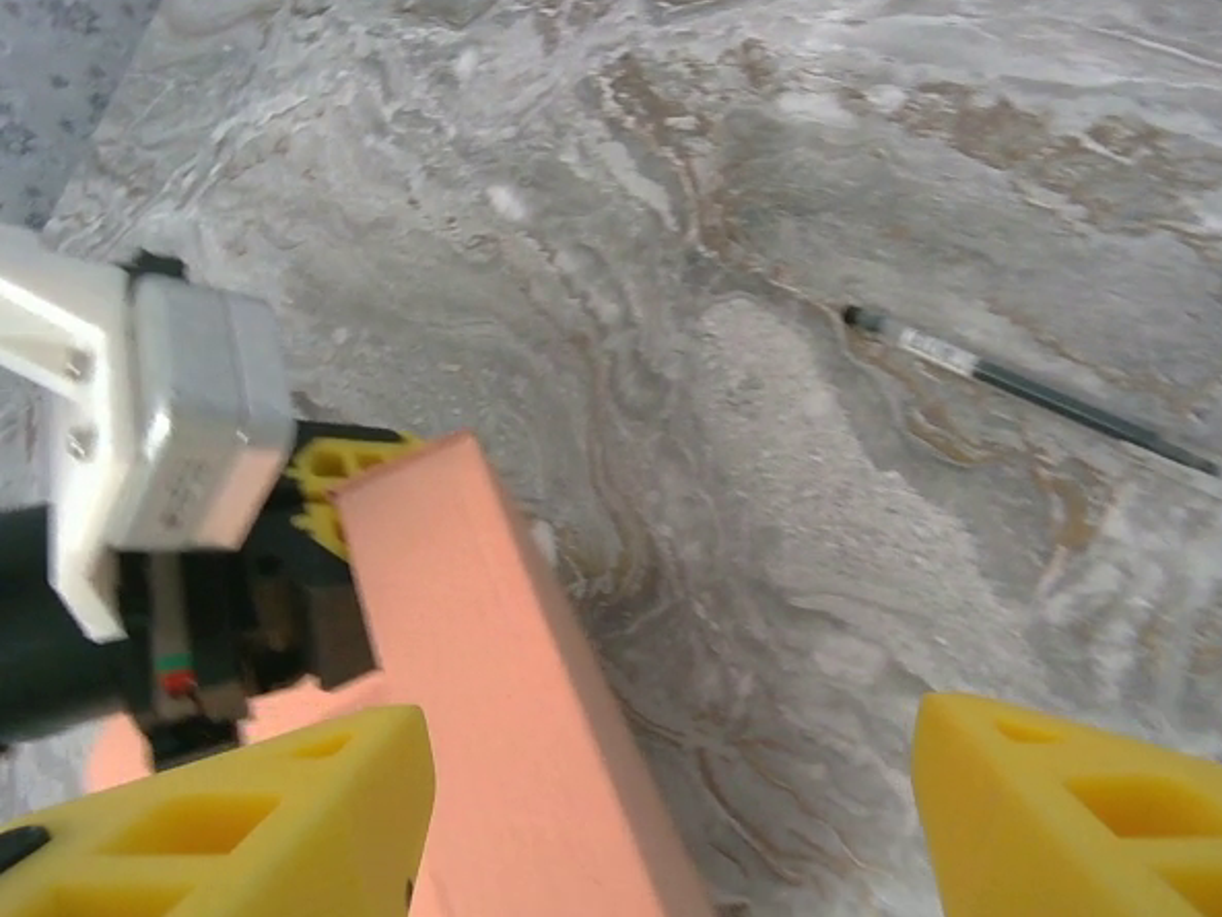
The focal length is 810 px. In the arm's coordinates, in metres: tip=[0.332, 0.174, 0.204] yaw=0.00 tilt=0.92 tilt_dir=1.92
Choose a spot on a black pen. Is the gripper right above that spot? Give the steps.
Black pen: pixel (918, 343)
Going straight down, the gripper lands at: (913, 754)
Offset right in the image ≈ 0.020 m
Offset up in the image ≈ 0.139 m
Image right, in the arm's axes = (cos(yaw), sin(yaw)) = (cos(0.00), sin(0.00)) = (1.000, 0.000)
Image up, in the arm's axes = (-sin(yaw), cos(yaw)) = (0.000, 1.000)
Move = offset right × image right + offset up × image up = 0.020 × (1.000, 0.000) + 0.139 × (0.000, 1.000) = (0.020, 0.139) m
Goal = tip + move = (0.332, 0.174) + (0.020, 0.139) = (0.352, 0.313) m
Length of the move = √(0.020² + 0.139²) = 0.140 m
Lined up (within 0.02 m)? 0.140 ≥ 0.02, so no
